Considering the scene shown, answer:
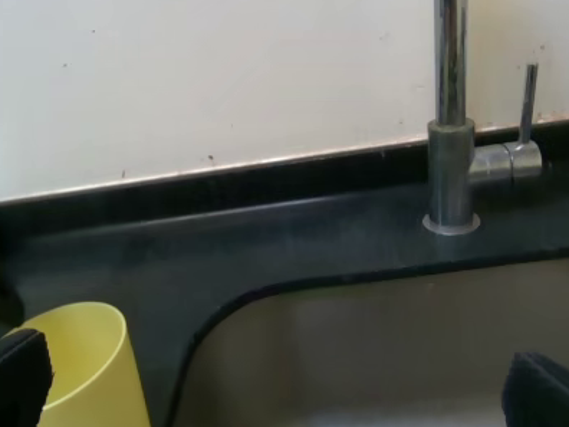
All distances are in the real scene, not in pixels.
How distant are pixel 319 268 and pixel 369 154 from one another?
15.4 centimetres

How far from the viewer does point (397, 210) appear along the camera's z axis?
1.522ft

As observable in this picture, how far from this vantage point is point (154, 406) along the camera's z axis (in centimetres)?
30.1

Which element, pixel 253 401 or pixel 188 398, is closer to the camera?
pixel 188 398

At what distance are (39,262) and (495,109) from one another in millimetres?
505

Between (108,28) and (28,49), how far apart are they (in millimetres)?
87

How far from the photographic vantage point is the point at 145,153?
0.508m

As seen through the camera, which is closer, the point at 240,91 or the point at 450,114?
the point at 450,114

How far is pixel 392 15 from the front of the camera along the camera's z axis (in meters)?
0.445

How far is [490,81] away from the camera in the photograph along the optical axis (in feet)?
1.563

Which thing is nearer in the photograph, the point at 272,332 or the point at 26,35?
the point at 272,332

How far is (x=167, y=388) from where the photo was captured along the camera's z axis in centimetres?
31.3

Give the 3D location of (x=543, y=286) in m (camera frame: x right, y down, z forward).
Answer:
(0.205, 0.058, 0.376)

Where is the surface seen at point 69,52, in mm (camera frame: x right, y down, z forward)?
(-214, -161, 461)

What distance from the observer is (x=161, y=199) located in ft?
1.704

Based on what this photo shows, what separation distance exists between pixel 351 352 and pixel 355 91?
25.5cm

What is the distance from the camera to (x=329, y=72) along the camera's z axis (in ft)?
1.541

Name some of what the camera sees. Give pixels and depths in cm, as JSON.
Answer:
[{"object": "chrome tap", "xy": [447, 82], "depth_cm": 36.4}]
